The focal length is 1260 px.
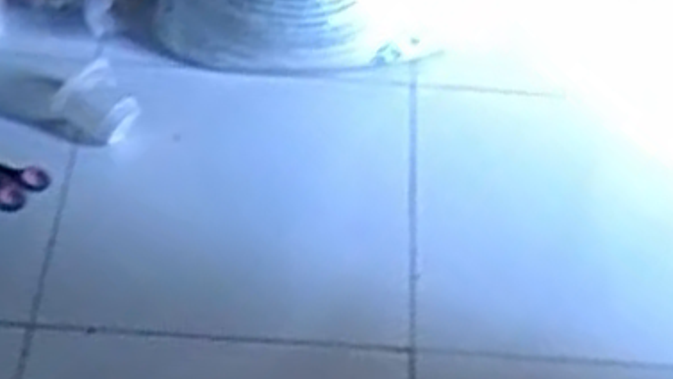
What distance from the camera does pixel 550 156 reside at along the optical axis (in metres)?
1.686

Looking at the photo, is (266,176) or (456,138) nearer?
(266,176)

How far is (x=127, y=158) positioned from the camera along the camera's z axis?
5.083ft

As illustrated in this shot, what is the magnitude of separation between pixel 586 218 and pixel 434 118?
0.246 m

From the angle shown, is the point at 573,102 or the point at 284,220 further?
the point at 573,102

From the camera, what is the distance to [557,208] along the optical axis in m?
1.679

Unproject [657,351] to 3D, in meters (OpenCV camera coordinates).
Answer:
(0.382, 0.192, 1.492)

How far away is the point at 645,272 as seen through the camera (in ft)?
5.177

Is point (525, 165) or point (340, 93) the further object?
point (525, 165)

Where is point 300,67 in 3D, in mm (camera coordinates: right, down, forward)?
(-43, -148, 1521)

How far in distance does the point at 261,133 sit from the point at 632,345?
522mm

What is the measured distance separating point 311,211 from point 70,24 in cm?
41.4

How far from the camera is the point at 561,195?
167.7 centimetres

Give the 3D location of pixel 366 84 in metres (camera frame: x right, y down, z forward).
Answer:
(0.037, -0.128, 1.540)

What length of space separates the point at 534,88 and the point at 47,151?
65.3cm

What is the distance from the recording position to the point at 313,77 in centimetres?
152.7

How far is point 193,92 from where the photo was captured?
1568mm

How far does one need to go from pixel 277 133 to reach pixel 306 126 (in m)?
0.038

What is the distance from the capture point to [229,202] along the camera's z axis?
1538 mm

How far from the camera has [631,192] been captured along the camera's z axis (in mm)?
1621

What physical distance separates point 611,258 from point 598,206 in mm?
72
